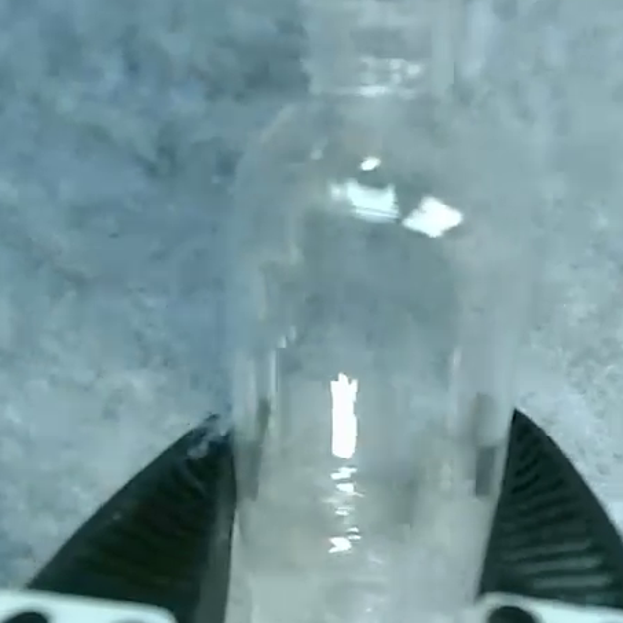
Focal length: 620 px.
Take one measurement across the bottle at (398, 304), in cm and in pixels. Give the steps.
True size ~ 5.3 cm
Opposite edges: (230, 301), (527, 307)
Apparent size = sqrt((527 - 230)**2 + (307 - 301)**2) = 297 px
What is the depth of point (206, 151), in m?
0.101
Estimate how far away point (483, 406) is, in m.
0.112
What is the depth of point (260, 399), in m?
0.110
